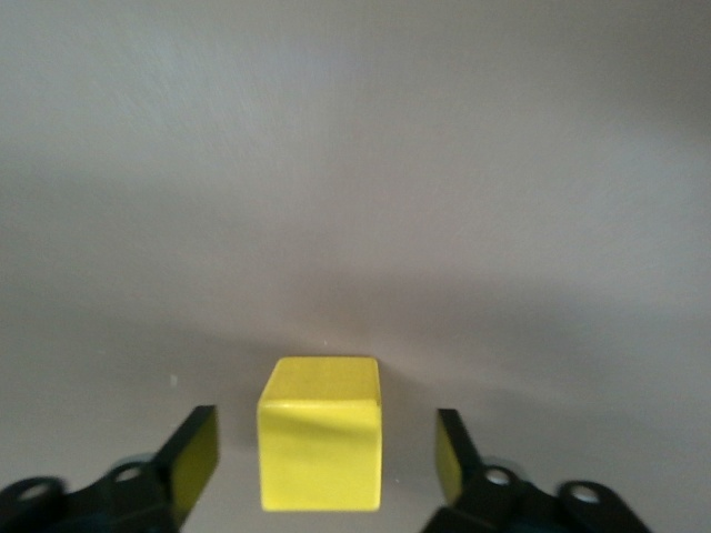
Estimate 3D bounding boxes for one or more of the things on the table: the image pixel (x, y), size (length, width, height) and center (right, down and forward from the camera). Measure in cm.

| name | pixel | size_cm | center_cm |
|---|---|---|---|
| yellow cube | [320, 424] | [5.0, 4.8, 4.8] | [-1.3, 7.1, 19.4] |

